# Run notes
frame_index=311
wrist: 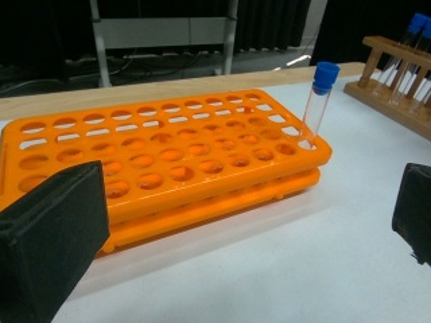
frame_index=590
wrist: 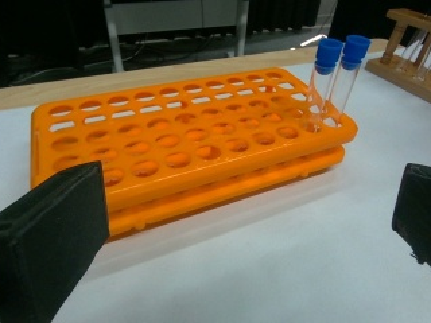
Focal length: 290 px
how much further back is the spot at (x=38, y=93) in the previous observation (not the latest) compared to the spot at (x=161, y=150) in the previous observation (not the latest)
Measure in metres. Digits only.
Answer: 1.39
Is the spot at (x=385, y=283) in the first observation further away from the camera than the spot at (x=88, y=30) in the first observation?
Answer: no
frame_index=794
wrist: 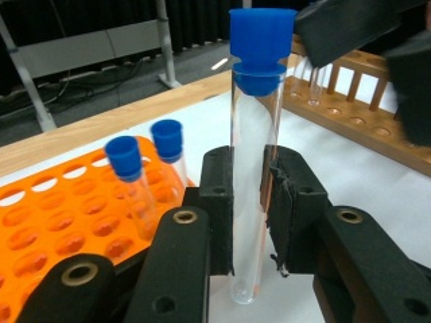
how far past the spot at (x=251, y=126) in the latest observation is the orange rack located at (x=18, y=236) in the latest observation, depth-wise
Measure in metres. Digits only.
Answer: 0.11
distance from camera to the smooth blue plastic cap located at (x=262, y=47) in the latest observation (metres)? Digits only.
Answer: 0.06
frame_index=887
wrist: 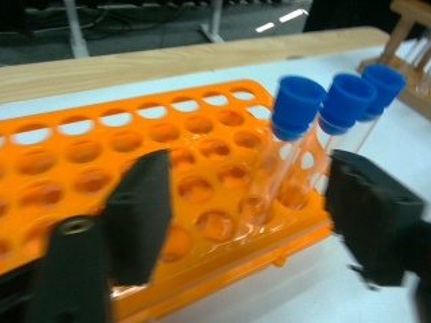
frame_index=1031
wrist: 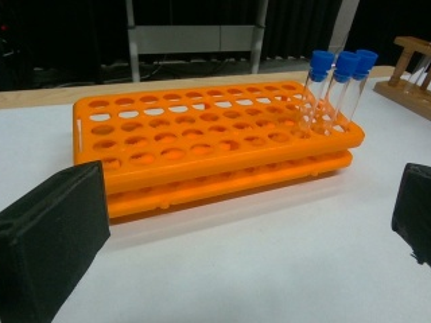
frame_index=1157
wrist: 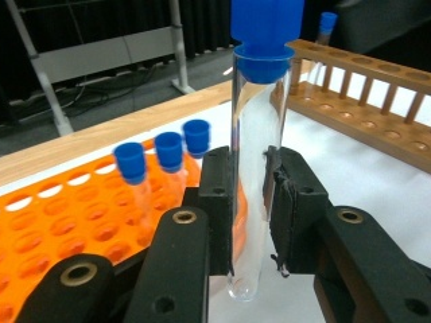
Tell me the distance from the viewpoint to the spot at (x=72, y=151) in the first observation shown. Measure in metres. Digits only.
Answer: 0.22
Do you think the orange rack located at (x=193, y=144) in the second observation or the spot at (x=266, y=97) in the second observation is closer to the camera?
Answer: orange rack located at (x=193, y=144) in the second observation
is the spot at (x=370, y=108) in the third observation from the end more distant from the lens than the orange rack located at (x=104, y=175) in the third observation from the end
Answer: no
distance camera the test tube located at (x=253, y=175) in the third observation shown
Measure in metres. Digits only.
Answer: 0.08
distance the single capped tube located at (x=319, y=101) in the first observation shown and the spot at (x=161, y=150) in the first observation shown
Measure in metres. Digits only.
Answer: 0.12
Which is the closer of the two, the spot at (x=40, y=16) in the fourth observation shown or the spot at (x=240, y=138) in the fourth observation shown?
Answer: spot at (x=240, y=138) in the fourth observation shown
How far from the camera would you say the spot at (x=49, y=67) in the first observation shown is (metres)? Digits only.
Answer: 1.49
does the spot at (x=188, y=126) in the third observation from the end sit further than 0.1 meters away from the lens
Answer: yes
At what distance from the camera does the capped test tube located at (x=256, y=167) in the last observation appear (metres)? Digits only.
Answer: 0.07
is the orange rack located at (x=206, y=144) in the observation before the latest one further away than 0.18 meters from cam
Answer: yes
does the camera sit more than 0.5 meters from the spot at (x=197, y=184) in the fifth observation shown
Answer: no
